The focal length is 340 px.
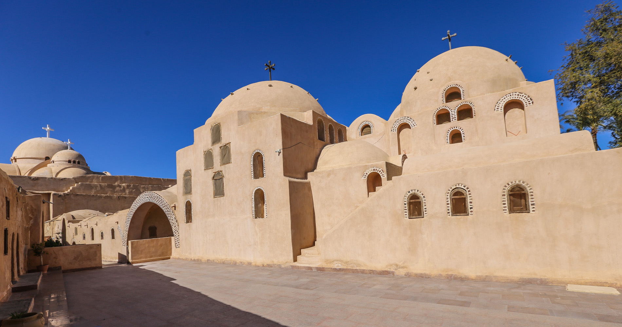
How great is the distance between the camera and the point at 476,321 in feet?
18.0

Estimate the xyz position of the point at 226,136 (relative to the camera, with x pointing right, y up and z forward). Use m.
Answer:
(-3.61, 1.17, 14.77)

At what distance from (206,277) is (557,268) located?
9412 mm

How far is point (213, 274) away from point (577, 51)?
1564cm

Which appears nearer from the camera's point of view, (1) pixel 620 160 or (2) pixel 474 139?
(1) pixel 620 160

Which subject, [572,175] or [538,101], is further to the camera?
[538,101]

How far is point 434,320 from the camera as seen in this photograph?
5.61 metres

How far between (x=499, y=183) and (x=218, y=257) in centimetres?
1117

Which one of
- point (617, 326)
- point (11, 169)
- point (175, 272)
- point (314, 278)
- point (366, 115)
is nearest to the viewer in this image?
point (617, 326)

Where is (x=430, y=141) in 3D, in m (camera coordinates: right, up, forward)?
(4.89, 0.92, 14.14)

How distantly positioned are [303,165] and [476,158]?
259 inches

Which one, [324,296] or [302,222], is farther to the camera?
[302,222]

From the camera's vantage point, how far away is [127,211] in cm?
1905

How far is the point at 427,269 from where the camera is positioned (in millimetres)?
9070

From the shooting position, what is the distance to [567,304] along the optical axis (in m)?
6.09

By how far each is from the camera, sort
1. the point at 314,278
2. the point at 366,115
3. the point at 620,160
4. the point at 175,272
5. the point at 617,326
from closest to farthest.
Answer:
the point at 617,326, the point at 620,160, the point at 314,278, the point at 175,272, the point at 366,115

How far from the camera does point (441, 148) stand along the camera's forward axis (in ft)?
45.3

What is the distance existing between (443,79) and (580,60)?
480 cm

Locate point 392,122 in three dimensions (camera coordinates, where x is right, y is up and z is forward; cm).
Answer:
(368, 185, 1553)

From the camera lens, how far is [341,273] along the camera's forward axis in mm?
10250

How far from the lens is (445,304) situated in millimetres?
6453

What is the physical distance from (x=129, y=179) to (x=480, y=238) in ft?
94.4

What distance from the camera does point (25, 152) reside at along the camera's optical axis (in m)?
32.9
